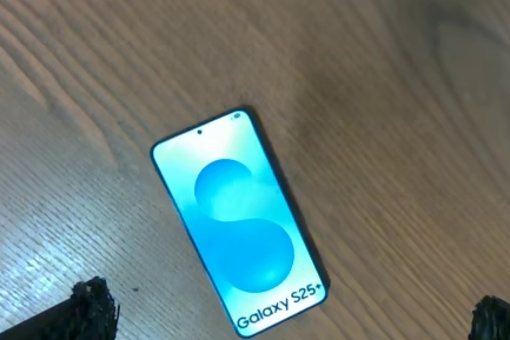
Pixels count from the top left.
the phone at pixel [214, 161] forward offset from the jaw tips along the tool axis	17.8 cm
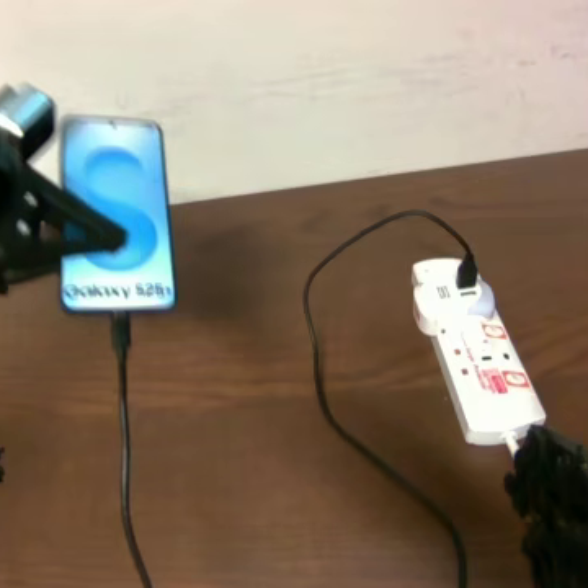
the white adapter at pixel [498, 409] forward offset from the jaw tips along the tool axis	28.0 cm
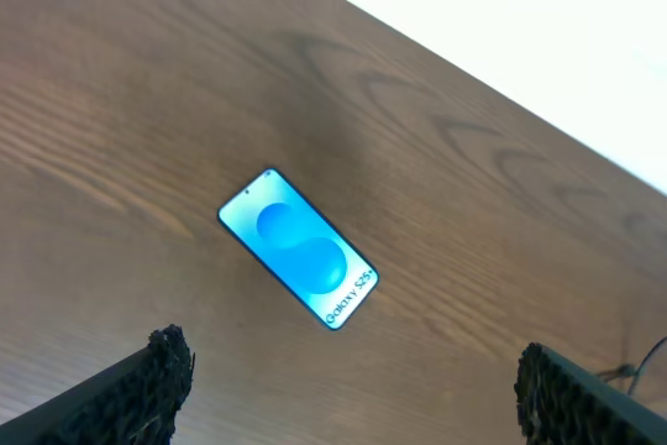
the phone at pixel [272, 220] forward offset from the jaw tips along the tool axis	27.2 cm
